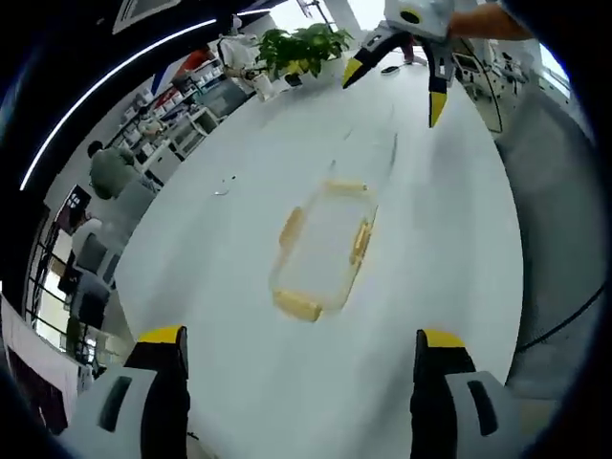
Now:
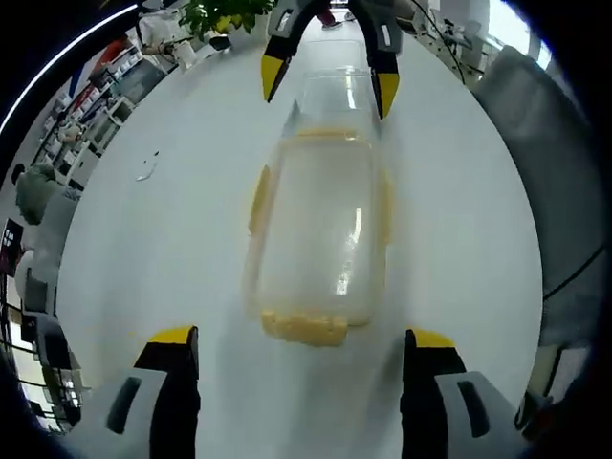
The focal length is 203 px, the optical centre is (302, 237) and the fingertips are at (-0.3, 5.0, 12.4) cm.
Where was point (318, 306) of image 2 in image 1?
[308, 293]
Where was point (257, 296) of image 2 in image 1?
[276, 283]
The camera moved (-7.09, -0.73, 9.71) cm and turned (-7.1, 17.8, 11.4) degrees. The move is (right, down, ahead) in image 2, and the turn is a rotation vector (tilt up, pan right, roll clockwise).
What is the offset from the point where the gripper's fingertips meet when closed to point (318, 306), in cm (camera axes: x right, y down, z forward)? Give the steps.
Match in image 1: (308, 293)
Lens distortion: small
With the camera's turn undone = (308, 293) rotated by (7.1, -17.8, -11.4) degrees = (253, 272)
Disparity in x = 253 - 318 = -65 px
Pixels from centre = 253 - 302 = -49 px
Depth = (focal length × move right - pixels from centre × move ahead) / disparity = (203 × (-7.09) - (-49) × 9.71) / (-65) = (-1439.27 - (-475.79)) / (-65) = -963.48 / (-65) = 14.8 cm
Right of the camera ≈ 1.2 cm
Down from the camera ≈ 5.3 cm
Offset = (right, down, depth) - fingertips = (1.2, 5.3, 14.8) - (-0.3, 5.0, 12.4) = (1.5, 0.3, 2.4) cm
Would closing now pinch that exact spot? no
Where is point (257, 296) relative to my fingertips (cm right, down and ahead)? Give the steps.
Match in image 1: (276, 283)
Lens distortion: small
With the camera's turn undone = (276, 283) rotated by (7.1, -17.8, -11.4) degrees = (217, 271)
Disparity in x = 217 - 257 = -40 px
Pixels from centre = 217 - 302 = -85 px
Depth = (focal length × move right - pixels from centre × move ahead) / disparity = (203 × (-7.09) - (-85) × 9.71) / (-40) = (-1439.27 - (-825.35)) / (-40) = -613.92 / (-40) = 15.3 cm
Right of the camera ≈ -3.6 cm
Down from the camera ≈ 4.8 cm
Offset = (right, down, depth) - fingertips = (-3.6, 4.8, 15.3) - (-0.3, 5.0, 12.4) = (-3.3, -0.2, 2.9) cm
Would closing now pinch that exact spot? no
